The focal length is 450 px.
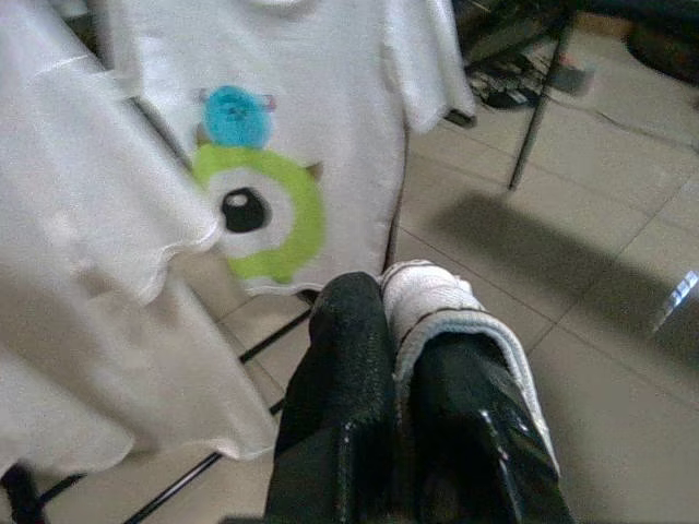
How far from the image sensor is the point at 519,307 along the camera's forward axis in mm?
1023

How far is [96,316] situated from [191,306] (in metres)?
0.095

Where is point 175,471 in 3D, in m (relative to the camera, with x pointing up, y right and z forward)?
(-0.372, -0.316, 0.776)

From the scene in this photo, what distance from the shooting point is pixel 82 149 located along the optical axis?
1.024 ft

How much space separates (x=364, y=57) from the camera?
53.9 centimetres

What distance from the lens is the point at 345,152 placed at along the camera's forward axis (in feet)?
2.078

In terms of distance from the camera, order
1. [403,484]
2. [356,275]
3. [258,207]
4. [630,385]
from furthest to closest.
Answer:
[630,385], [258,207], [356,275], [403,484]

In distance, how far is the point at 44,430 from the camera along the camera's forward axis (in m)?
0.531

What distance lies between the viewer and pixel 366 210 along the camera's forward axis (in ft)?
2.334

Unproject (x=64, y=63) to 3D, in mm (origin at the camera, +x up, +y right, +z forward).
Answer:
(124, -184, 281)

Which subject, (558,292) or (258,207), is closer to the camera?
(258,207)

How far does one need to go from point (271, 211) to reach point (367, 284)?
2.038 feet

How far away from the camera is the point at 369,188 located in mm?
681

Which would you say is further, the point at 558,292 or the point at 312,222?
the point at 558,292

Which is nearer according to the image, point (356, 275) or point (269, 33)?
point (356, 275)

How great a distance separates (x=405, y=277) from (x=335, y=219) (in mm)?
632

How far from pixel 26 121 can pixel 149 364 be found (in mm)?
331

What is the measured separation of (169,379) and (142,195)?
12.43 inches

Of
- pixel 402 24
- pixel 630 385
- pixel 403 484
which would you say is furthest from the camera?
pixel 630 385

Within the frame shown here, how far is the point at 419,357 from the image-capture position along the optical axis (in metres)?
0.067

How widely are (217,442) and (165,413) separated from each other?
0.484ft

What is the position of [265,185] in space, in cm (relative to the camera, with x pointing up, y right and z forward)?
(10.9, -13.0, 65.4)

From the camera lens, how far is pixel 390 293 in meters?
0.088
